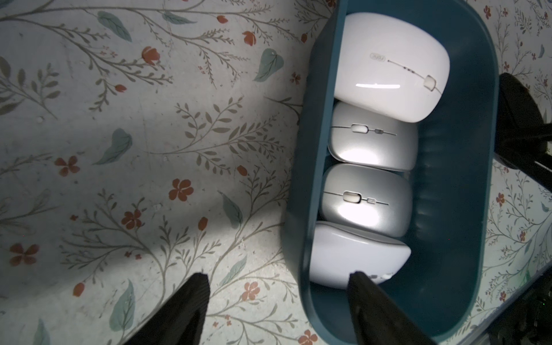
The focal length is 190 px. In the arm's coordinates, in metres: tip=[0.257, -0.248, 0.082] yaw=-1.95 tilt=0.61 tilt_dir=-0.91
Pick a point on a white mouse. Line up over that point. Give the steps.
White mouse: at (348, 249)
Where the gripper would land: (247, 241)
Offset right in the image: about 0.070 m
Offset up in the image: about -0.002 m
Image right, in the arm's axes = (cos(yaw), sin(yaw)) = (cos(-1.95), sin(-1.95)) = (-0.370, -0.929)
Image up, in the arm's axes = (-sin(yaw), cos(yaw)) = (0.929, -0.370)
Move = offset right * image right + offset up * image up = 0.070 * (-0.370, -0.929) + (-0.002) * (0.929, -0.370) = (-0.028, -0.064) m
Goal = tip + move = (0.257, -0.248) + (-0.028, -0.064) = (0.229, -0.312) m
Distance to move = sqrt((-0.028)^2 + (-0.064)^2) = 0.070 m
Already lined up (within 0.02 m)? 0.070 >= 0.02, so no
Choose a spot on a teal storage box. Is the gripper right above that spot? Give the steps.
Teal storage box: at (432, 289)
Where the gripper would land: (247, 241)
Offset right in the image: about 0.154 m
Offset up in the image: about -0.042 m
Image right, in the arm's axes = (cos(yaw), sin(yaw)) = (cos(-1.95), sin(-1.95)) = (-0.370, -0.929)
Image up, in the arm's axes = (-sin(yaw), cos(yaw)) = (0.929, -0.370)
Move = offset right * image right + offset up * image up = 0.154 * (-0.370, -0.929) + (-0.042) * (0.929, -0.370) = (-0.096, -0.128) m
Goal = tip + move = (0.257, -0.248) + (-0.096, -0.128) = (0.161, -0.376) m
Distance to move = sqrt((-0.096)^2 + (-0.128)^2) = 0.160 m
Lined up (within 0.02 m)? 0.160 >= 0.02, so no
